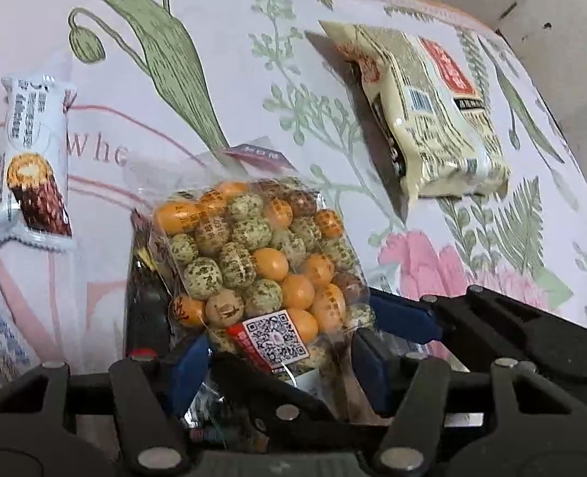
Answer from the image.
How far from the camera would you say the point at 30,45 is? [cm] Reply in plain English.
The depth is 20.8 cm.
From this vantage point, how far off is the point at 20,45? [cm] Reply in plain English.
Approximately 20.5 cm.
What's the depth to the point at 553,227? [cm] Reply in plain English.
I'd estimate 36.2 cm.
Can you see whether the point at 318,175 or the point at 146,141 is farther from the camera? Reply in plain English.
The point at 318,175, it's more distant.
Work out how far the point at 51,165 is from the camera's viewpoint. [cm] Reply in plain English.
It's about 17.0 cm away.
What's the z-distance of the point at 538,46 from the camera? [cm] Reply in plain English.
About 138.2 cm.
What's the spatial distance between the point at 30,45 and the point at 20,45? [cm] Reply in plain English.
0.7 cm or so.
